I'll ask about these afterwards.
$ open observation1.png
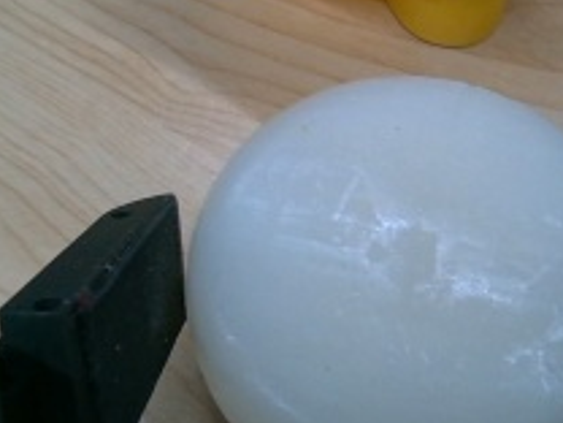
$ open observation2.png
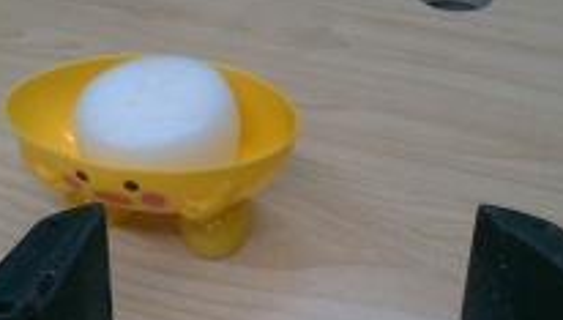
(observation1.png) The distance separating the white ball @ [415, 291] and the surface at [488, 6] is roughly 9.6 centimeters.
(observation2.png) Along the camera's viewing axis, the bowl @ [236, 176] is 21.7 centimeters out.
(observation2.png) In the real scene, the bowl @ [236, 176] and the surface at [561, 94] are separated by 21.0 centimeters, point to point.
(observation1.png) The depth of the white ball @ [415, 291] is 7.2 centimeters.
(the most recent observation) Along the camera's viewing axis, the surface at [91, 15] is 42.4 centimeters out.
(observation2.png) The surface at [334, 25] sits 40.1 centimeters from the camera.
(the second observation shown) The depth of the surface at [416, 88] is 34.3 centimeters.
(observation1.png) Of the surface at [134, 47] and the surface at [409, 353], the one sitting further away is the surface at [134, 47].
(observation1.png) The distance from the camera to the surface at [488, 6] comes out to 13.8 centimeters.
